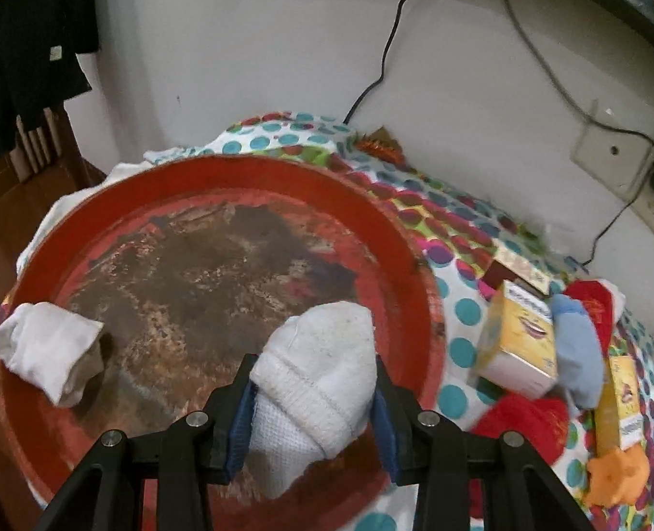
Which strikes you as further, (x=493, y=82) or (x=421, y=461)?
(x=493, y=82)

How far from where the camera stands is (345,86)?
354 mm

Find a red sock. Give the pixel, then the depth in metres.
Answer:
(525, 418), 0.126 metres

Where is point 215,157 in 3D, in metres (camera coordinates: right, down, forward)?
(-0.109, -0.109, 0.267)

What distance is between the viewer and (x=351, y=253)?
0.24 meters

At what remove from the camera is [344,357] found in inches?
3.61

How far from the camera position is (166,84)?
0.54m

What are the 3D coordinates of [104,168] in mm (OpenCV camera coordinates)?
(-1100, -517, 1126)

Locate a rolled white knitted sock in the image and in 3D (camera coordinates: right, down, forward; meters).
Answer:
(317, 374), at (-0.003, 0.034, 0.089)

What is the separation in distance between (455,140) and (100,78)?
116.5cm

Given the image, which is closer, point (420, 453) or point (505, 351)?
point (420, 453)

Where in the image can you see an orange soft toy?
(616, 475)

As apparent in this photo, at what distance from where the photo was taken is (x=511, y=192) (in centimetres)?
30.9

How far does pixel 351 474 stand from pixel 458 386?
3.74 inches

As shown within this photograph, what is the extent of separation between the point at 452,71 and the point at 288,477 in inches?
15.02

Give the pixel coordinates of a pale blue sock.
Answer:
(578, 350)

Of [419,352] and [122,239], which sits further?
[122,239]

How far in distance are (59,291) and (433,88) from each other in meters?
0.44

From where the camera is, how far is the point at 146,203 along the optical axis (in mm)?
258

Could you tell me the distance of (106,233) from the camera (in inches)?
9.08

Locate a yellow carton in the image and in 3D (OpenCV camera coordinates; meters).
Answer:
(517,341), at (0.121, 0.045, 0.155)

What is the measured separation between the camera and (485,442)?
6.4cm
